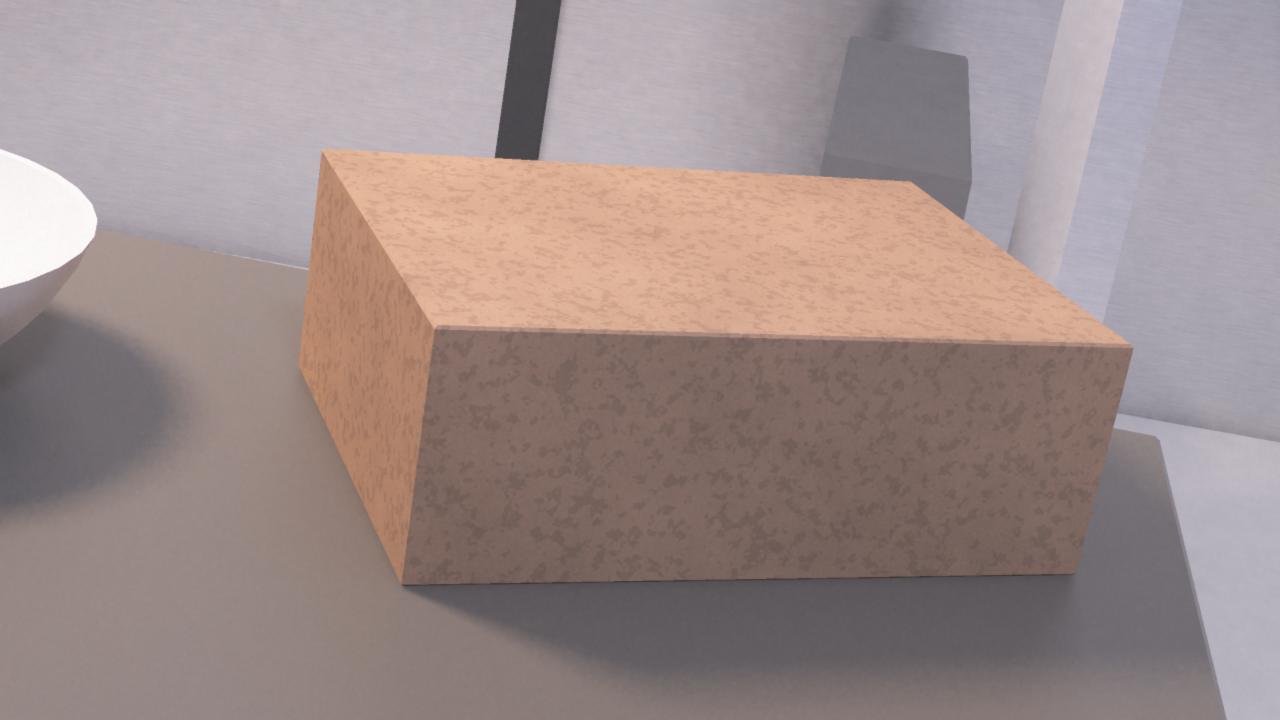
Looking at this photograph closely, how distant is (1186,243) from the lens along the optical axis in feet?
8.93

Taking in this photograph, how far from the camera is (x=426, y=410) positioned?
50.7 cm

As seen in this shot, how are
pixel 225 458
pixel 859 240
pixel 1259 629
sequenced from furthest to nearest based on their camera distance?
pixel 1259 629 > pixel 859 240 > pixel 225 458

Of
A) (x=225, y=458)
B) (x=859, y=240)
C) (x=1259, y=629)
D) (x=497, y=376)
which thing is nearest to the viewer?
(x=497, y=376)

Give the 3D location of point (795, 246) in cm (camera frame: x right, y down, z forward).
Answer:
(4.3, -3.1, 60.0)

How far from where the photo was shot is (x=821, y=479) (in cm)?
55.0

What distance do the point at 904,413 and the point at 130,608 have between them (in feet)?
0.65

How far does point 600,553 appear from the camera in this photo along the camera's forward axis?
0.54 m

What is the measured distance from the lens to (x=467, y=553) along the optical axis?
525mm

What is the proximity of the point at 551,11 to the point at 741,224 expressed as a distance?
209.5cm

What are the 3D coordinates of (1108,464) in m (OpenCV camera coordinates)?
(0.145, 0.032, 0.671)

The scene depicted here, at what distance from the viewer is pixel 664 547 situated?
0.54m

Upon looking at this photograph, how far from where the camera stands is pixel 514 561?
1.741 ft

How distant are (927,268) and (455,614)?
17.3 centimetres

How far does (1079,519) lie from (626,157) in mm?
2191

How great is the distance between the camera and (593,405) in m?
0.52

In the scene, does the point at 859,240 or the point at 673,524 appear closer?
the point at 673,524

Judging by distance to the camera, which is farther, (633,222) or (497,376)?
(633,222)

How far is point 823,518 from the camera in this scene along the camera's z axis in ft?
1.82

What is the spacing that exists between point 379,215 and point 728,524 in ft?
0.40

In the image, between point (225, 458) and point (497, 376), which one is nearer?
point (497, 376)

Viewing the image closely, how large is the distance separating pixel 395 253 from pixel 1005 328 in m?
0.16

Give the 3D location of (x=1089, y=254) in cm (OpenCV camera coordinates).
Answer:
(31.9, -7.5, 153.7)
